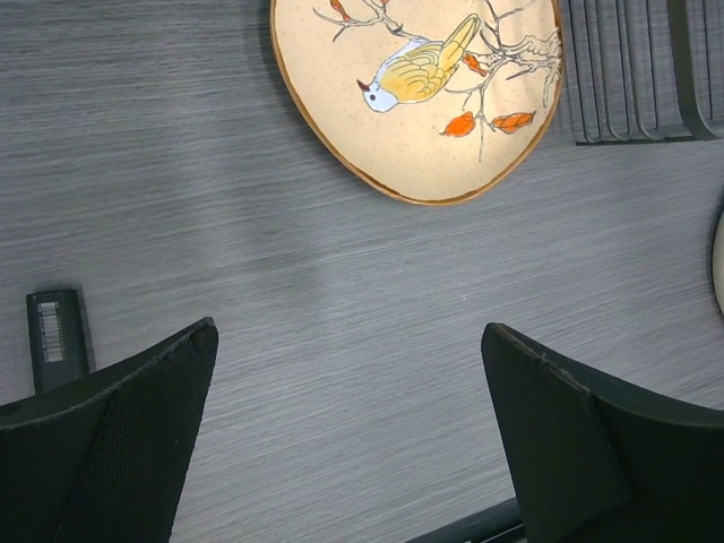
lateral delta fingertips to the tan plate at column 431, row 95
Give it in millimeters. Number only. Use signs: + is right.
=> 51
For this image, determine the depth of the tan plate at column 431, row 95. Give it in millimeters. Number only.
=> 297
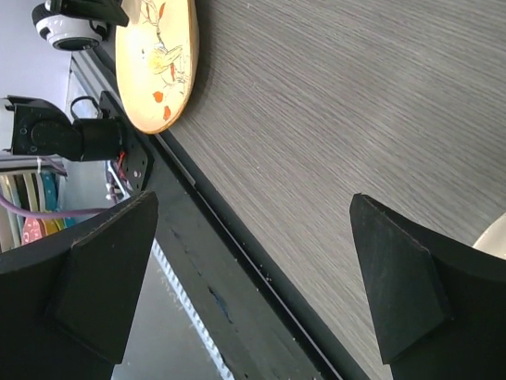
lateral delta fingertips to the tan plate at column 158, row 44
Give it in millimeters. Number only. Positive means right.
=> -120
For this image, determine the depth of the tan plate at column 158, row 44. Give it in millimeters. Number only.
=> 433
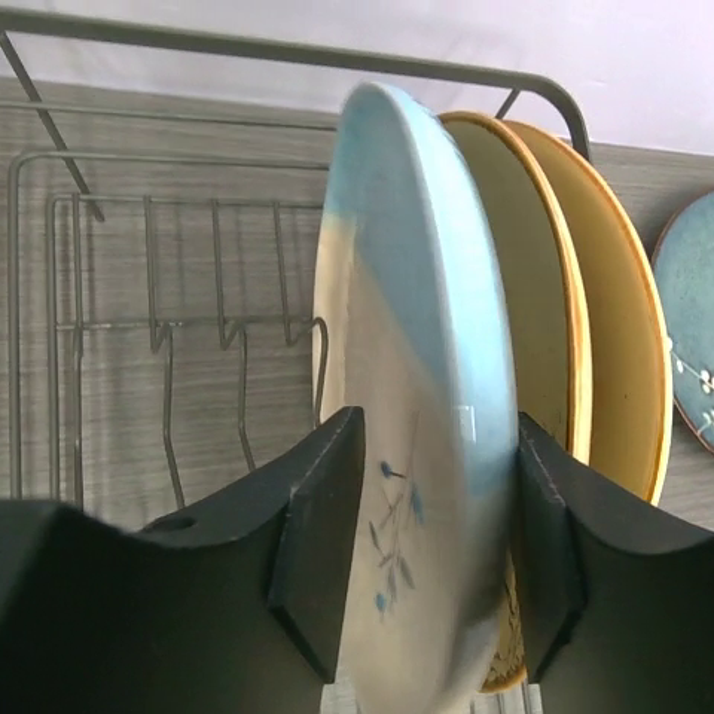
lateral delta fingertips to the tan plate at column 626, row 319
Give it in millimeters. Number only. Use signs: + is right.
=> 49
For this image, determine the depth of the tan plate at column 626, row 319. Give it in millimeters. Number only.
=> 147
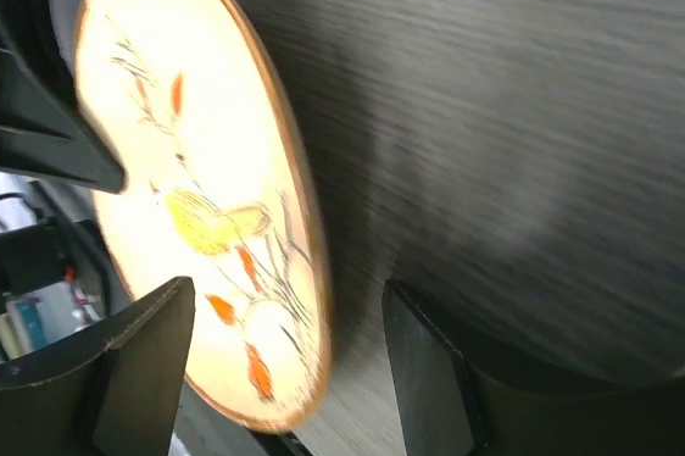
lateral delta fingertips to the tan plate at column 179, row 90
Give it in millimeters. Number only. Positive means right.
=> -43
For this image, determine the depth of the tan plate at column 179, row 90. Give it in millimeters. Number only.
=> 186
